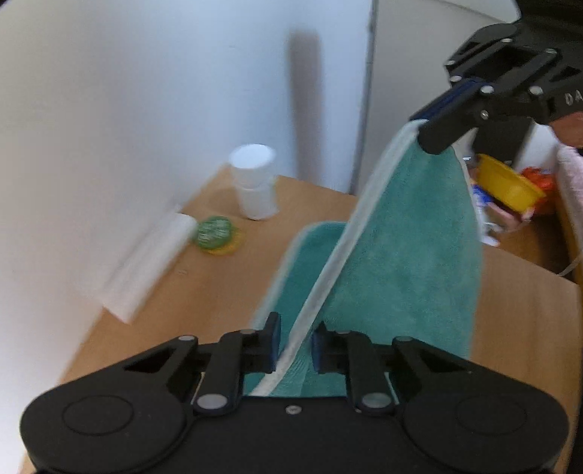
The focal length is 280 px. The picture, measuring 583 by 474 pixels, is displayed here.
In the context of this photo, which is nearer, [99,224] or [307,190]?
[99,224]

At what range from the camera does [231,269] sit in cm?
24.2

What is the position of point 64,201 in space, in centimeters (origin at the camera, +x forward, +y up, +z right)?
(16.3, 3.0, -17.4)

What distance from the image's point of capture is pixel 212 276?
0.781ft

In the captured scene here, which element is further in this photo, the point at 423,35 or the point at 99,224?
the point at 423,35

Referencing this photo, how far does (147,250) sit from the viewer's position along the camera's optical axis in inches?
9.45

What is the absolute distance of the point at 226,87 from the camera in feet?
0.957

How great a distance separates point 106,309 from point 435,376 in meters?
0.266

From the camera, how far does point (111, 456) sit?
32 millimetres

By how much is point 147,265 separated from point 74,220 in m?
0.079

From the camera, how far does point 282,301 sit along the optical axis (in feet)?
0.721

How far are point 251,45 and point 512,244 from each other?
1289 mm

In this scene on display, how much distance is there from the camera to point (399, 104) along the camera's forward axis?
351mm

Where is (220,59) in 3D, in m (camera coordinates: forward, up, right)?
(0.265, 0.200, -0.080)

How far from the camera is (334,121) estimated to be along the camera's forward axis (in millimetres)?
610

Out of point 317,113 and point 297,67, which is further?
point 317,113

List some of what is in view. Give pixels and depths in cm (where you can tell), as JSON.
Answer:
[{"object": "white roll", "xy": [144, 263], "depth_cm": 23.0}, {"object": "yellow bowl", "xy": [506, 184], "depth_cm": 83.4}, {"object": "white bottle", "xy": [254, 184], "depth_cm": 23.4}, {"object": "teal towel", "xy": [408, 256]}, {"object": "white wall", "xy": [144, 86], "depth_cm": 19.8}, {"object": "wooden table", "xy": [219, 293], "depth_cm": 22.8}]

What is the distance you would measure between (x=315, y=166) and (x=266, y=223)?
14.71 inches
